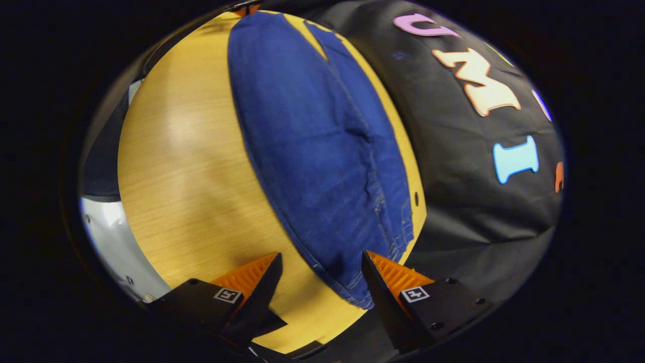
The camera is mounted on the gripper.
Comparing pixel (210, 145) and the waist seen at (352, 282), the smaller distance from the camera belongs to pixel (210, 145).
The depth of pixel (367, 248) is 21.4 cm.
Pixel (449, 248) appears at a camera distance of 55.0 cm.
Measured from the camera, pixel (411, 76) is 38.0 cm away.
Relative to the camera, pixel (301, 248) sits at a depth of 15.0 cm.
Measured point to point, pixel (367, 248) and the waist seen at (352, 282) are 6.3 cm apart.
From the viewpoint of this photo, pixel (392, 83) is 45.6 cm away.
